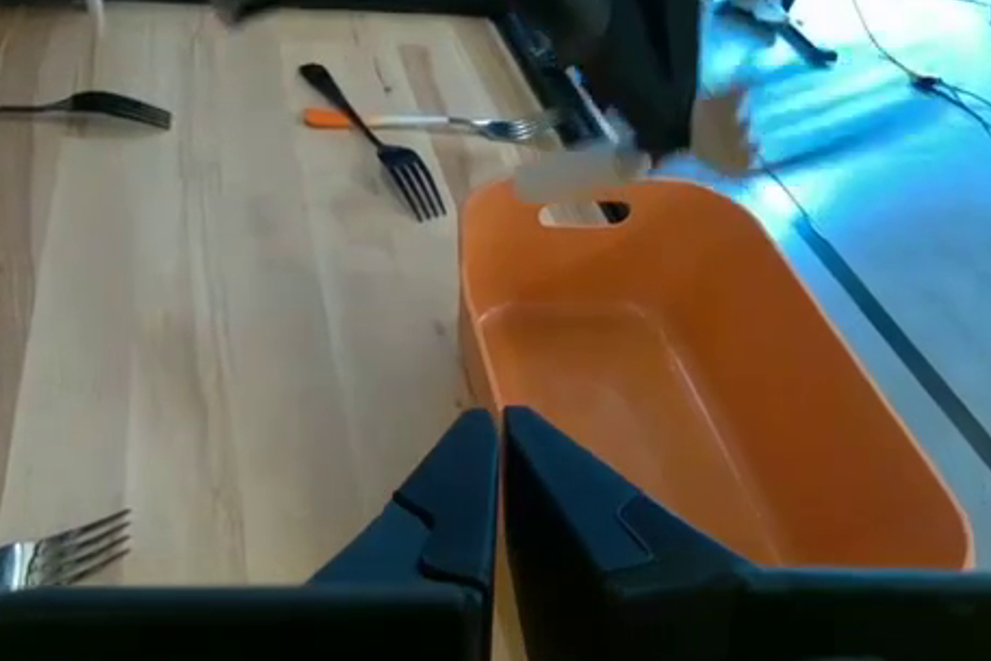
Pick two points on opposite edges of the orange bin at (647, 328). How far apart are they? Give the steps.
Real size ≈ 21.2 cm
Edge pixels: (463, 218), (959, 507)
Size in the image = √((959 − 463)² + (507 − 218)²) = 574 px
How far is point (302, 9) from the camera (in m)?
0.561
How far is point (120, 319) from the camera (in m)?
0.331
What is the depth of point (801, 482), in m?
0.289
